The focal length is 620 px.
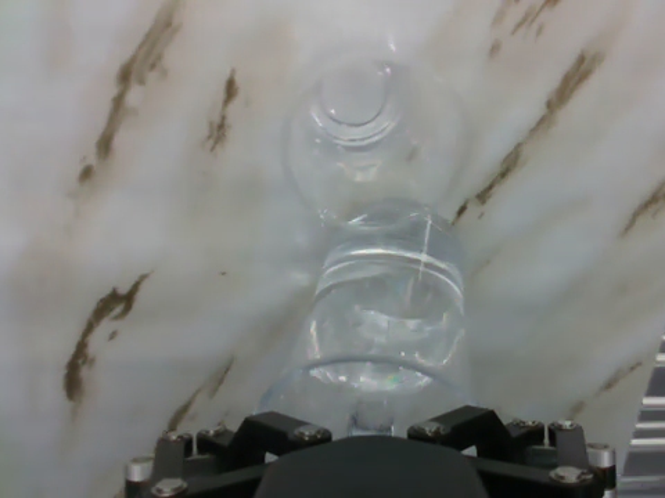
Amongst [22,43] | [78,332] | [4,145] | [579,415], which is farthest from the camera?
[579,415]

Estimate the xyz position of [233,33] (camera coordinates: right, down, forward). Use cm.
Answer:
(-4.8, -10.5, 30.9)

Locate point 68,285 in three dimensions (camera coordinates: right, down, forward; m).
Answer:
(-0.149, 0.021, 0.369)

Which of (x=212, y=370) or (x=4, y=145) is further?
(x=212, y=370)

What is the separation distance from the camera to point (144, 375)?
0.40 metres

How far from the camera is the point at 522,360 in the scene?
1.365 feet

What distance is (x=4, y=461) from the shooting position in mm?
429

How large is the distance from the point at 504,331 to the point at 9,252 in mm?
297

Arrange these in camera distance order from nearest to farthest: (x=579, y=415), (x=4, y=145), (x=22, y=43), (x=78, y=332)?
(x=22, y=43) < (x=4, y=145) < (x=78, y=332) < (x=579, y=415)

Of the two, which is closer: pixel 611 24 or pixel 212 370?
pixel 611 24

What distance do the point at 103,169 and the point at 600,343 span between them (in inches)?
12.89

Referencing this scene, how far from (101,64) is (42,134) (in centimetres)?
4.9

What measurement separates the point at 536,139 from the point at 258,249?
170 millimetres

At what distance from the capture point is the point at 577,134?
34.3cm

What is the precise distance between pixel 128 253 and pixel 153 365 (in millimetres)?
80

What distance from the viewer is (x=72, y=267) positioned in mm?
364

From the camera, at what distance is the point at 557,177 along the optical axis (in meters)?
0.35

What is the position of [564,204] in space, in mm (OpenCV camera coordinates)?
(138, -27, 363)

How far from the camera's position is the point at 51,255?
35.9 cm

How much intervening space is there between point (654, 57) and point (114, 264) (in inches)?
12.52

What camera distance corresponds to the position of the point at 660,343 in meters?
0.42

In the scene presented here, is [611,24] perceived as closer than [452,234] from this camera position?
Yes

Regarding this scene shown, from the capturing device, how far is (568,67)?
12.80 inches
